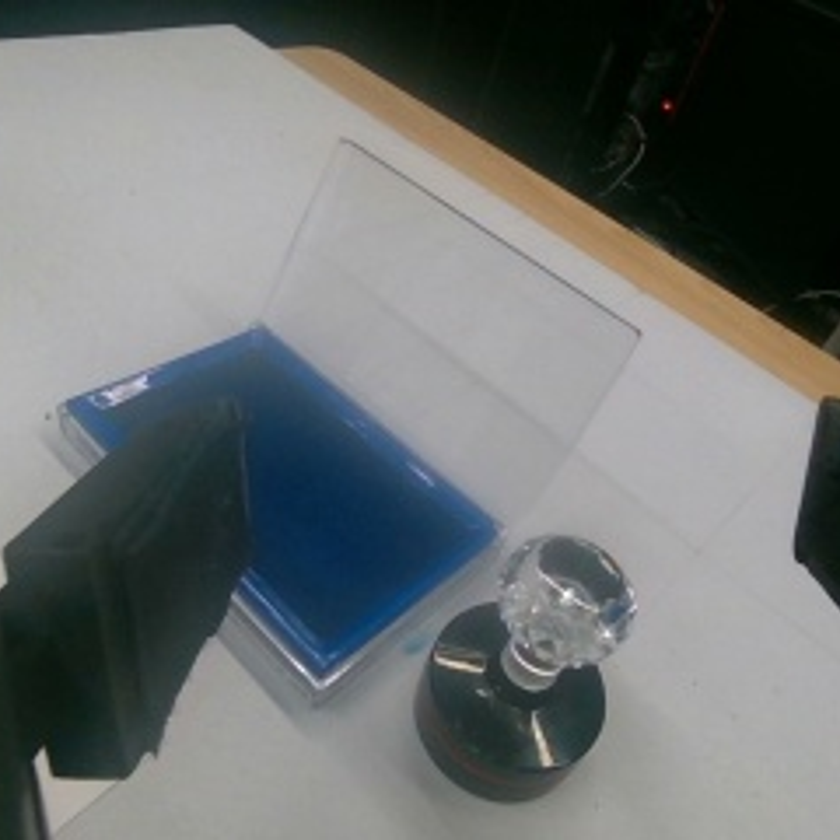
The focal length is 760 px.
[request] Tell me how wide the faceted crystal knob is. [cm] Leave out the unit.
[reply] 3
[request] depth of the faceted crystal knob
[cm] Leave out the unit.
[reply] 18
